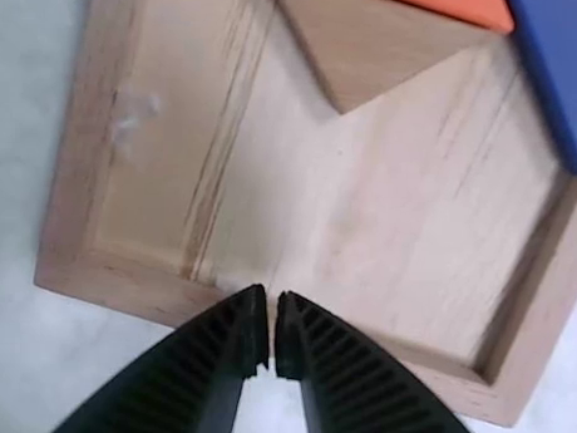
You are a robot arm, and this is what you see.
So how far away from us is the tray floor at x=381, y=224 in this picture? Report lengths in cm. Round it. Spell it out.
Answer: Fourteen centimetres
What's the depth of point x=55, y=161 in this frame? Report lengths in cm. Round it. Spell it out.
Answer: Fourteen centimetres
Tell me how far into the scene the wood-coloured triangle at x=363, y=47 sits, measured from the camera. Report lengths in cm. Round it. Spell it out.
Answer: Thirteen centimetres
